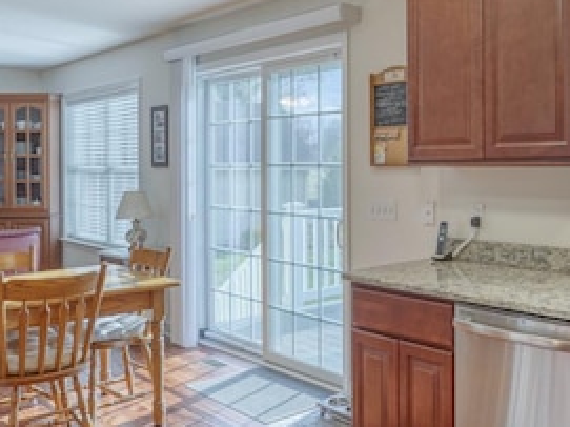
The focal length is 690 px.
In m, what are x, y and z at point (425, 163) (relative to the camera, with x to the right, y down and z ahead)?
(0.64, -0.23, 3.04)

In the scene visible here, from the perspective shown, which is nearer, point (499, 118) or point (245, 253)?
point (499, 118)

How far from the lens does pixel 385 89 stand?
3.56 metres

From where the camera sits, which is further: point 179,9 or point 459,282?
point 179,9

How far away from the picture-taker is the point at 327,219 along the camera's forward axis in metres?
4.14

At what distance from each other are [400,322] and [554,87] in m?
1.11

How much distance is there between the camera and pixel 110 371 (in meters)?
4.93

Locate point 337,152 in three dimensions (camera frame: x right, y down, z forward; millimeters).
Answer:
(317, -357, 4017)

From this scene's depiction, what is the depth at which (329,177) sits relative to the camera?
13.5 ft

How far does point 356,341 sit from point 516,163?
1031 millimetres

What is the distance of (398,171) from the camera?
11.7 ft

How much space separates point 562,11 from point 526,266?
1.14 m

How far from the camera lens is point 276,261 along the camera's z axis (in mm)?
4590

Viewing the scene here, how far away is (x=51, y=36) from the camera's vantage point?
19.5ft

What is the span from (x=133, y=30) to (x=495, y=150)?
145 inches

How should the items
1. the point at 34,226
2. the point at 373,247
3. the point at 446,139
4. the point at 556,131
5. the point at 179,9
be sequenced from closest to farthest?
the point at 556,131 → the point at 446,139 → the point at 373,247 → the point at 179,9 → the point at 34,226

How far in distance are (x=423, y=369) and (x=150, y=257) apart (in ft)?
6.53

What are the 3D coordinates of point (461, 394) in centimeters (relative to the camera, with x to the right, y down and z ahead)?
(66, 67, 251)

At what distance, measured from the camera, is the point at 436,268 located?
306 centimetres

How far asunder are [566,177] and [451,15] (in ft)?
2.82

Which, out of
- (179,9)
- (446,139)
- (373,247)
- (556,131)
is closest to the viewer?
(556,131)

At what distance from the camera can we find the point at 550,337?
2.17m

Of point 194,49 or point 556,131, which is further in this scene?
point 194,49
